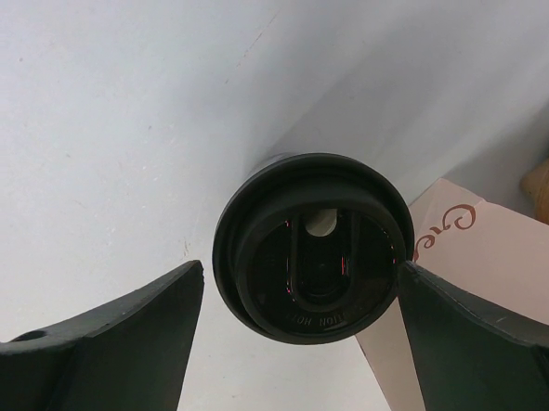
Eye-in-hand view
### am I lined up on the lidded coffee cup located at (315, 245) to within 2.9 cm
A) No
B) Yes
B) Yes

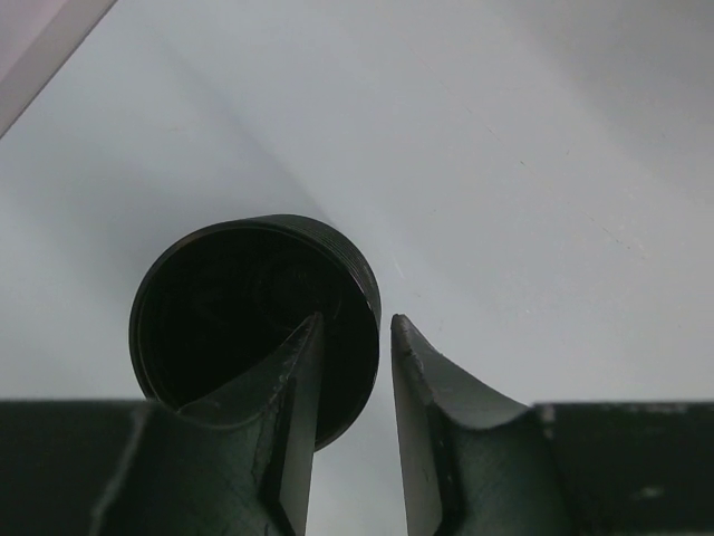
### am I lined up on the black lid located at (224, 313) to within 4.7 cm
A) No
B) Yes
A) No

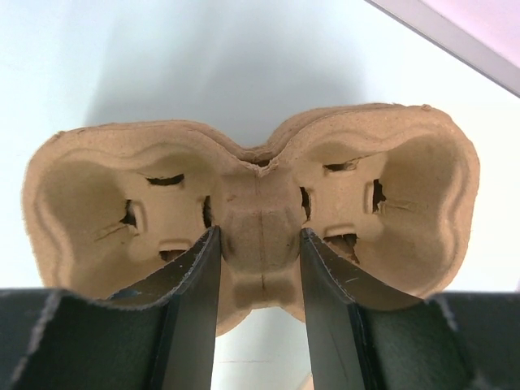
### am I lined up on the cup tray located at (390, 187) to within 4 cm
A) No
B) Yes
A) No

